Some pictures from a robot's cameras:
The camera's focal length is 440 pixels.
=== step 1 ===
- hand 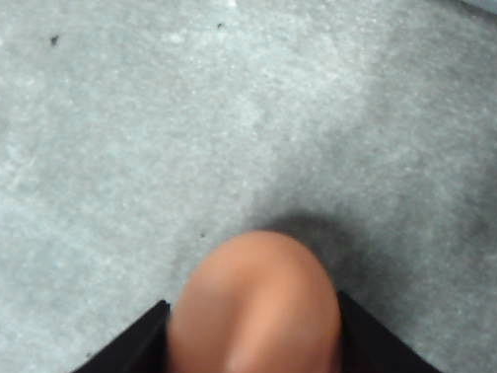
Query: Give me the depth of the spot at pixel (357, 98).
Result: The camera is 13.1 centimeters from the spot at pixel (357, 98).
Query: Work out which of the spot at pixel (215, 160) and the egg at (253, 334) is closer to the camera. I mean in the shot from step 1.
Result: The egg at (253, 334) is closest.
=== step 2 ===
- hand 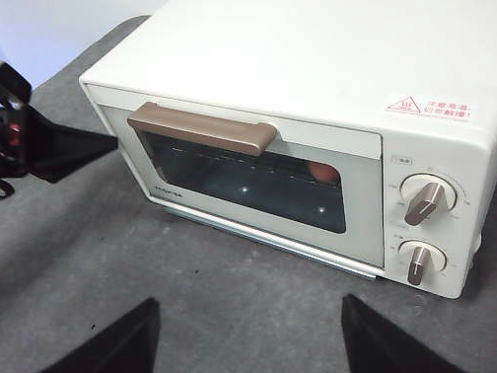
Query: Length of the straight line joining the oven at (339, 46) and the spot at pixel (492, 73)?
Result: About 11.6 centimeters, straight-line.
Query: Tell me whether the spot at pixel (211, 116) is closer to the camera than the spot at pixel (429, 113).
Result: no
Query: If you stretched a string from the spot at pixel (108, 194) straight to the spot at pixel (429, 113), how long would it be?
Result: Somewhere around 45.4 centimeters.
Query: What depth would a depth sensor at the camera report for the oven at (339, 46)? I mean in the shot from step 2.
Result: The oven at (339, 46) sits about 36.3 centimeters away.
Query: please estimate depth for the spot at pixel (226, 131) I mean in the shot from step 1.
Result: Its depth is about 13.7 centimeters.
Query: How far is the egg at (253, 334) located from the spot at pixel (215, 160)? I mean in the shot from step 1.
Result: About 6.3 centimeters, straight-line.
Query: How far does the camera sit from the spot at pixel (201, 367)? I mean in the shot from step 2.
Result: Depth: 41.2 centimeters.
